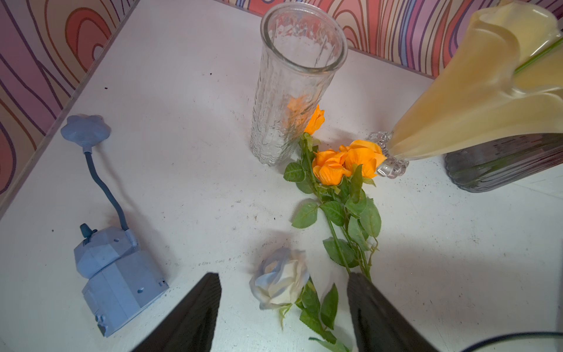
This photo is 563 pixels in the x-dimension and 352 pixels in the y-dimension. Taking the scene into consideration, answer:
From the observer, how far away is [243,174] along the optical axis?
319 mm

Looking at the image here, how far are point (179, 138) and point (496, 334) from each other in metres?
0.599

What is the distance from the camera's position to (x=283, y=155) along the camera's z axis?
306 mm

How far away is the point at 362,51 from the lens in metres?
0.503

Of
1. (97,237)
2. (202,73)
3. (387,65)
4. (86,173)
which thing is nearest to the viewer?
(97,237)

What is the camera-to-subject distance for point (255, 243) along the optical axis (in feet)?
0.952

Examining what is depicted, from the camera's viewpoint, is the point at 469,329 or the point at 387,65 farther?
the point at 387,65

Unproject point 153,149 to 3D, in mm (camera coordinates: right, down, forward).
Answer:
(-198, -34, 302)

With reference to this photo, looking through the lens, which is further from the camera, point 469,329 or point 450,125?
point 469,329

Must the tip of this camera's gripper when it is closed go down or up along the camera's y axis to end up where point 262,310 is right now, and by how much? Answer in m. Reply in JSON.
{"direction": "down", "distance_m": 0.122}

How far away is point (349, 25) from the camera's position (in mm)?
467

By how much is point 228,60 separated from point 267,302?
0.395 metres

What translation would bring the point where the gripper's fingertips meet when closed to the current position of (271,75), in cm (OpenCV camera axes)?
(-1.0, -13.4, 8.5)

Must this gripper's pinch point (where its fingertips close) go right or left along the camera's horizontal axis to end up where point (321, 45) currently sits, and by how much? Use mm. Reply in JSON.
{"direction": "right", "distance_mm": 39}

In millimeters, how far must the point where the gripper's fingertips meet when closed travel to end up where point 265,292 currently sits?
180

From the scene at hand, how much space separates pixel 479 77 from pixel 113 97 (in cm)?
47.9

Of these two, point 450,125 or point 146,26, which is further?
point 146,26

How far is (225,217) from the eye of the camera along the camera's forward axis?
0.961ft

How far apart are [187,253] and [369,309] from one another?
25.9cm

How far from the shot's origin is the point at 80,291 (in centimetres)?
23.4

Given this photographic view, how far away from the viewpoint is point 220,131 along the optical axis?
0.334 meters

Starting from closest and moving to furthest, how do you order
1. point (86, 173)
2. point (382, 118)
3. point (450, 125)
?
point (450, 125) → point (86, 173) → point (382, 118)

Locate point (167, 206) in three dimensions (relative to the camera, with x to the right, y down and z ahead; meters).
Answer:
(-0.164, 0.045, 0.281)

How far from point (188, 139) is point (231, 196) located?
113 mm

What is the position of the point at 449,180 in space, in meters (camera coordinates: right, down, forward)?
(0.345, 0.015, 0.405)

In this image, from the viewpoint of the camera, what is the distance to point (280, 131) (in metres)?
0.243

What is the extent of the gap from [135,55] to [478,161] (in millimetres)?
650
